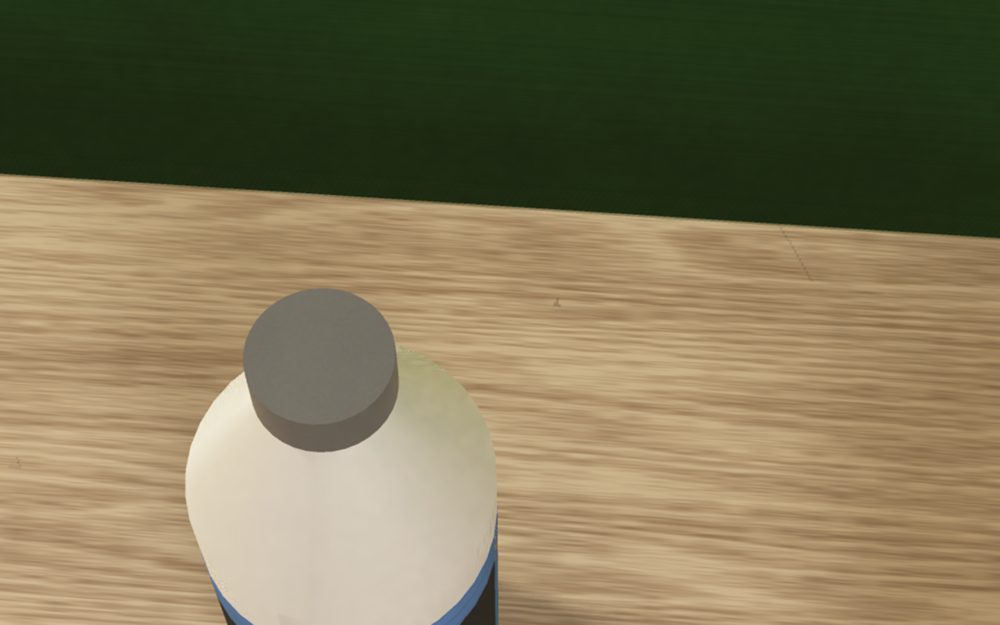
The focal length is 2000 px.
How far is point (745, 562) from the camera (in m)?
0.57
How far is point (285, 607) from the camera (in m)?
0.43
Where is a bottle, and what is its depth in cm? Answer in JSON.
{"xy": [344, 478], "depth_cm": 40.6}
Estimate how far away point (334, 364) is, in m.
0.39
